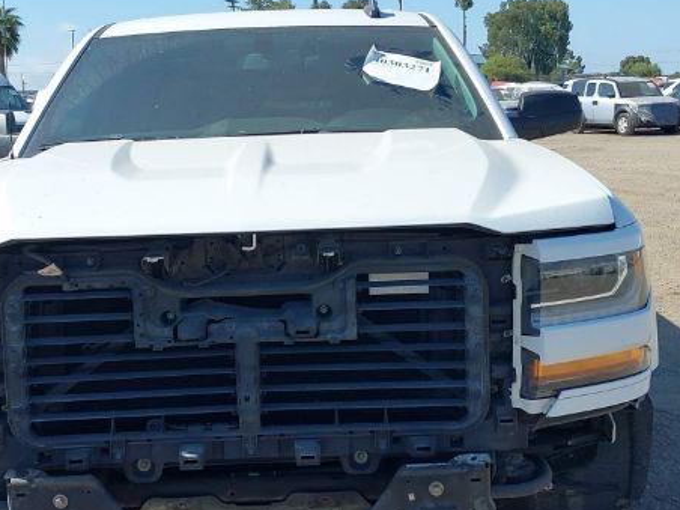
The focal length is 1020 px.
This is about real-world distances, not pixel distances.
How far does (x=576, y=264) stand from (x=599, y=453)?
58 centimetres

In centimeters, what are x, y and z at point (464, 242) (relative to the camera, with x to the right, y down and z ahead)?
(31, -3, 260)

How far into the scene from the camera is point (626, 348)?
271 centimetres

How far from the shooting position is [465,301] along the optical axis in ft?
8.53

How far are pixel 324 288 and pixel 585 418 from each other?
2.51 ft

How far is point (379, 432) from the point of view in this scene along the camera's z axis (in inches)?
102

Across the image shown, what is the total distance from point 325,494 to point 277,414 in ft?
0.77

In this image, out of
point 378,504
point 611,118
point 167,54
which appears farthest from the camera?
point 611,118

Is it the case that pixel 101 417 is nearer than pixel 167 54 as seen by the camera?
Yes

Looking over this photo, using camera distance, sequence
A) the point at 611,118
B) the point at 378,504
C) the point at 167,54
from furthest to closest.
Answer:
1. the point at 611,118
2. the point at 167,54
3. the point at 378,504

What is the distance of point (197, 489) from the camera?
2.63 m

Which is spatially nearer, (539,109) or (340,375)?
(340,375)

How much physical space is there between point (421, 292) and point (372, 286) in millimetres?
129

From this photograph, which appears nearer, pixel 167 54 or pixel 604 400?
pixel 604 400

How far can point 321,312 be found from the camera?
257 cm

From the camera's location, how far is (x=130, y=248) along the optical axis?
2.55 meters

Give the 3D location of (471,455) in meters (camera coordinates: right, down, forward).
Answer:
(0.33, 0.50, 2.59)

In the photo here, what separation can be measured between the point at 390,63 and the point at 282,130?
1.90 feet

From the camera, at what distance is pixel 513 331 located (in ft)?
8.59

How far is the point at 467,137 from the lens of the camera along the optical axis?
3.61 meters

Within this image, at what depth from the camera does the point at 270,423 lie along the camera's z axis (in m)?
2.62

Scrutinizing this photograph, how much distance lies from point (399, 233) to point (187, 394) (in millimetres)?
672

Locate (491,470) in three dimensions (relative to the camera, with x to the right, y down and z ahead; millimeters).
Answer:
(374, 533, 2579)
